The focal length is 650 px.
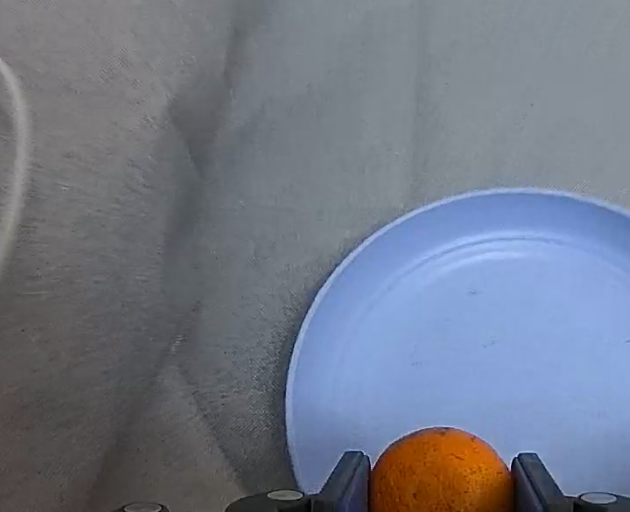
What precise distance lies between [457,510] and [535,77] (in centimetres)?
30.3

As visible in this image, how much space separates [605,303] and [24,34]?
258 mm

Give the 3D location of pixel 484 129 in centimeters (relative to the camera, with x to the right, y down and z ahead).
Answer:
(8.9, -6.9, 33.7)

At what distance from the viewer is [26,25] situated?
0.21 m

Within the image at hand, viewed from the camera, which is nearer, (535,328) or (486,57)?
(535,328)

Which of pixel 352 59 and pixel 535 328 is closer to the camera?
pixel 535 328

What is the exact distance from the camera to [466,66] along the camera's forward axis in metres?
0.37

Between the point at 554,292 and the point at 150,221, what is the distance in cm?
17.0

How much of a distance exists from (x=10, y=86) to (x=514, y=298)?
21.3cm

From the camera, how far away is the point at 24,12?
0.692ft

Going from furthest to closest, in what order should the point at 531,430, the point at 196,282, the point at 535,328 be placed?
the point at 196,282
the point at 535,328
the point at 531,430

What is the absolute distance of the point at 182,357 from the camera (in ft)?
0.89

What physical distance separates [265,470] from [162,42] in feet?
0.56

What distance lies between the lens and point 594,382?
0.809 feet

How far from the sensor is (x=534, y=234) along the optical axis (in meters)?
0.28

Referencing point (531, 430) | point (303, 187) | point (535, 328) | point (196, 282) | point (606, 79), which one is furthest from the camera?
point (606, 79)

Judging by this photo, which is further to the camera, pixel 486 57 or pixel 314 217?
pixel 486 57

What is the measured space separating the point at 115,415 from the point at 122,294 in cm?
3.9

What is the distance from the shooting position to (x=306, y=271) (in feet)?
0.97

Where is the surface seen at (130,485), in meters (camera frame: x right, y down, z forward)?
(-0.068, 0.078, 0.214)

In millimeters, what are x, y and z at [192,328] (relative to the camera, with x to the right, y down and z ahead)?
(-55, 31, 285)

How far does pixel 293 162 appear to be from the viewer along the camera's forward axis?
13.21 inches

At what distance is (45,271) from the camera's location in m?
0.18
